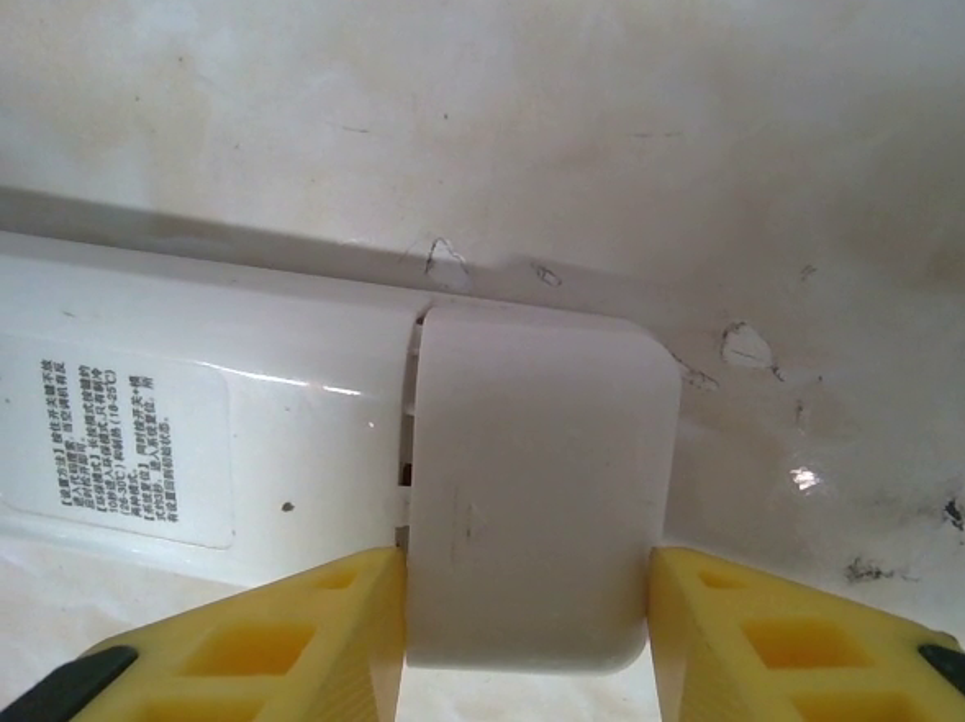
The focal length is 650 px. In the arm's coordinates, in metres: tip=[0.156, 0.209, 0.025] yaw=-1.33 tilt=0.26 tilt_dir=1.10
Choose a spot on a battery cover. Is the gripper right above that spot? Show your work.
Battery cover: pixel (541, 477)
Where the gripper would land: (528, 579)
Offset right in the image ≈ 0.002 m
Offset up in the image ≈ 0.017 m
Image right, in the arm's axes = (cos(yaw), sin(yaw)) = (cos(-1.33), sin(-1.33)) = (0.238, -0.971)
Image up, in the arm's axes = (-sin(yaw), cos(yaw)) = (0.971, 0.238)
Move = offset right × image right + offset up × image up = 0.002 × (0.238, -0.971) + 0.017 × (0.971, 0.238) = (0.017, 0.002) m
New position = tip + move = (0.156, 0.209) + (0.017, 0.002) = (0.173, 0.211) m
Distance to move = √(0.017² + 0.002²) = 0.017 m
Lined up (within 0.02 m)? 0.017 < 0.02, so yes
